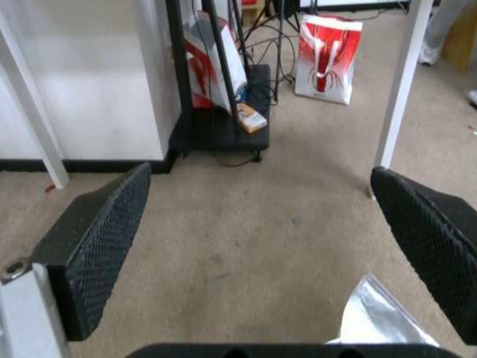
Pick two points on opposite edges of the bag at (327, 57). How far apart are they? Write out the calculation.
Real size: about 26.9 cm
Opposite edges: (298, 53), (353, 62)
Size in the image = sqrt((353 - 298)^2 + (62 - 53)^2) = 56 px
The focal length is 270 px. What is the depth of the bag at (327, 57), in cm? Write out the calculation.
Depth = focal length * real size / size in the image = 270 * 26.9 / 56 = 129.7 cm
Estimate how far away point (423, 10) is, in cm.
65.0
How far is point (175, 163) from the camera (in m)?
1.15
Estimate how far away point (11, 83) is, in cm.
87.3
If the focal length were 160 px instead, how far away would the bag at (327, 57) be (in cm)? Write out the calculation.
Depth = focal length * real size / size in the image = 160 * 26.9 / 56 = 76.9 cm
